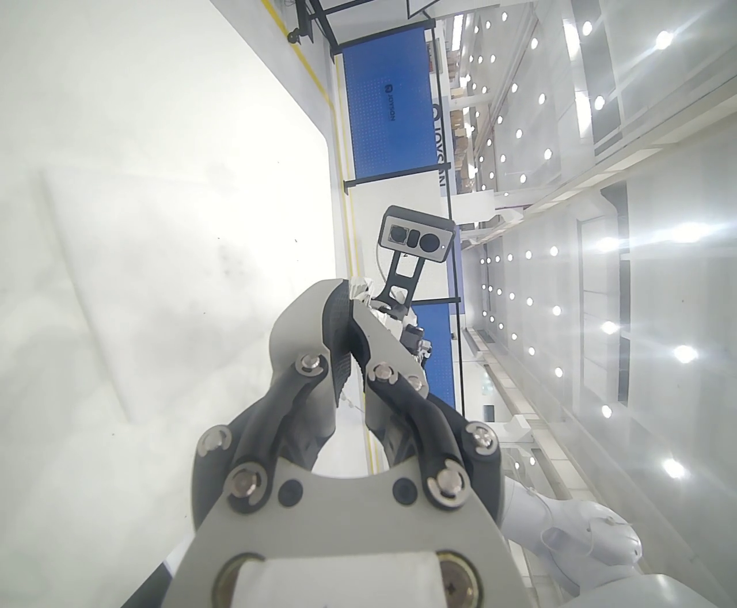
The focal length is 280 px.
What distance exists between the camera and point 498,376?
6.134 metres

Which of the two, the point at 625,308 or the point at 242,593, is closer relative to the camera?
the point at 242,593

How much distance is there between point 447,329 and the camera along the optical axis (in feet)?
10.373

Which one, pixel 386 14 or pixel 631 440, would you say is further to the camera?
pixel 631 440

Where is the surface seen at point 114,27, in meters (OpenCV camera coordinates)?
(-0.199, -0.227, 0.194)

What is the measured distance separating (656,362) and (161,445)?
5222 mm

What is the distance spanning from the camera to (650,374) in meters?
3.448

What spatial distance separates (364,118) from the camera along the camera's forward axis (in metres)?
2.911

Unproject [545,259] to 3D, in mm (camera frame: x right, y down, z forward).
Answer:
(3739, -904, 5359)

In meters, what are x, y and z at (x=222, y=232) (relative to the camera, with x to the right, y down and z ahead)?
(-0.162, -0.087, 0.326)

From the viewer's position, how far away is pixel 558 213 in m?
4.931

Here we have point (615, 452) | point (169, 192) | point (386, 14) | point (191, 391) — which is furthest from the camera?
point (615, 452)

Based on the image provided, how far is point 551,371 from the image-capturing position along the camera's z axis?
532.3 cm

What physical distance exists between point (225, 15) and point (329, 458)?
303.3 centimetres

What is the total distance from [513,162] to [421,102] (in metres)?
3.981

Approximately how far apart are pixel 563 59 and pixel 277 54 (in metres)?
4.642

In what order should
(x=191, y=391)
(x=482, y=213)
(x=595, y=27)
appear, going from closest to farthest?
(x=191, y=391)
(x=595, y=27)
(x=482, y=213)

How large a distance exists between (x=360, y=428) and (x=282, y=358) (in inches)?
143.46

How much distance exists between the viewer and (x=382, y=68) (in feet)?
9.035

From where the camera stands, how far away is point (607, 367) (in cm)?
411.5

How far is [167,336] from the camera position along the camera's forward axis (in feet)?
0.825

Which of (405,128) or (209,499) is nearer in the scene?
(209,499)

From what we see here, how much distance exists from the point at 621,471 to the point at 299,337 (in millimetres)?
5960
